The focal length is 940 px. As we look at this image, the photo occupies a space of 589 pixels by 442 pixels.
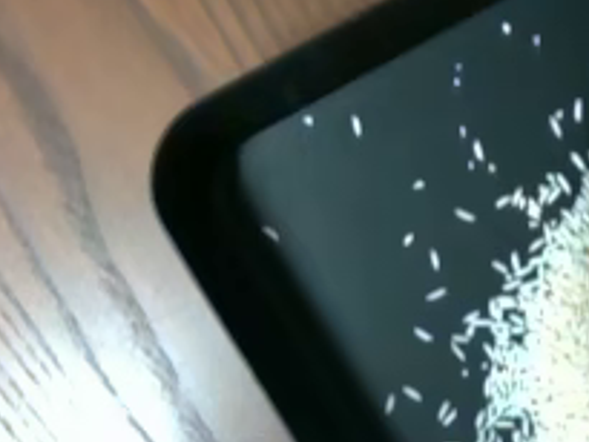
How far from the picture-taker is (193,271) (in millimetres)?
285

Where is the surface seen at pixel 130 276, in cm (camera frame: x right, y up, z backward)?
(-5.0, -1.9, -31.7)

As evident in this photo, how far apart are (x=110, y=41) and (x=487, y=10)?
11.8 cm

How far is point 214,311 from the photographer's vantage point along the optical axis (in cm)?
28.6

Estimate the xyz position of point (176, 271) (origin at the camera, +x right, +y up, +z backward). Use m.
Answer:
(-0.036, -0.017, -0.315)

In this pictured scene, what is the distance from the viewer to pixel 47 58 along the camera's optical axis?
0.318 meters

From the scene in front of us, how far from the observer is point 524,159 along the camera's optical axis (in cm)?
29.7

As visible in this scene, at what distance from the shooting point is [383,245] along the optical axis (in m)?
0.303

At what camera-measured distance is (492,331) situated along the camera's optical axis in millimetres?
299

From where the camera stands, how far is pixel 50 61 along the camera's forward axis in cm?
31.8

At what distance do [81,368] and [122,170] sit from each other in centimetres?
6.5

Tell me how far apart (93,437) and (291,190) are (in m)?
0.104

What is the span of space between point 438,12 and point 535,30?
33 mm

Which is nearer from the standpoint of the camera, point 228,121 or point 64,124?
point 228,121

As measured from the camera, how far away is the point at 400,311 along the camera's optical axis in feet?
0.995

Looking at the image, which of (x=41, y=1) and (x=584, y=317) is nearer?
(x=584, y=317)

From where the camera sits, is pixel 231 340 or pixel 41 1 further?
pixel 41 1

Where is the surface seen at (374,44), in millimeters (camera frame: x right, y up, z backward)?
(25, 53, -289)

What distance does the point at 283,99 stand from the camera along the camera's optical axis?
29.8 cm

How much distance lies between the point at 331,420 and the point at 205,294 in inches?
2.41

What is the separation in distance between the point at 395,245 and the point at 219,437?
86mm
